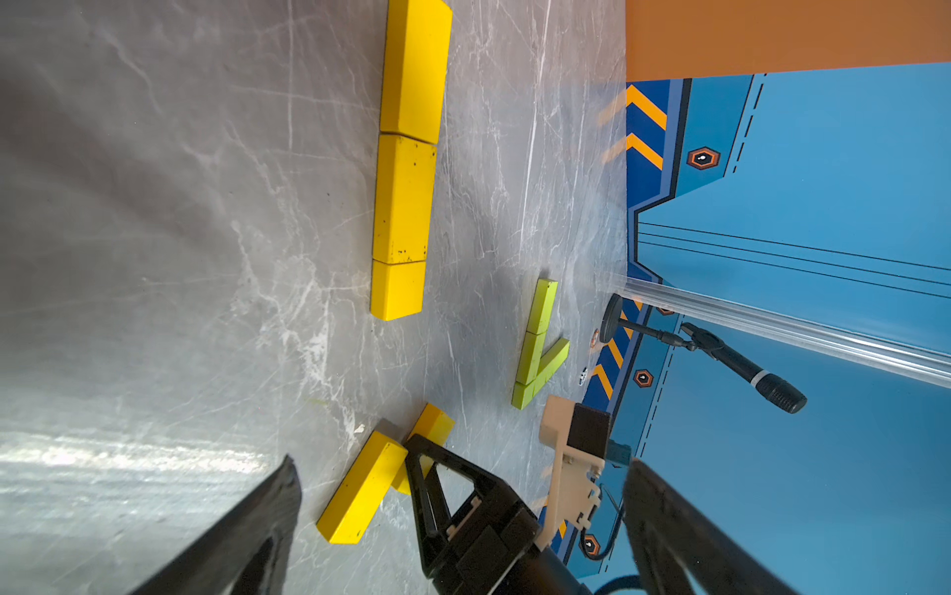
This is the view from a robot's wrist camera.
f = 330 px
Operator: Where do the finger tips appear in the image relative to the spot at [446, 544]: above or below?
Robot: above
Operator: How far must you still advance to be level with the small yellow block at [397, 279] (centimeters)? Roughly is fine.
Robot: 10 centimeters
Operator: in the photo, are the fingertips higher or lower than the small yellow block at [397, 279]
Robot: lower
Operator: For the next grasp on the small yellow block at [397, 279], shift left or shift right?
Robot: left
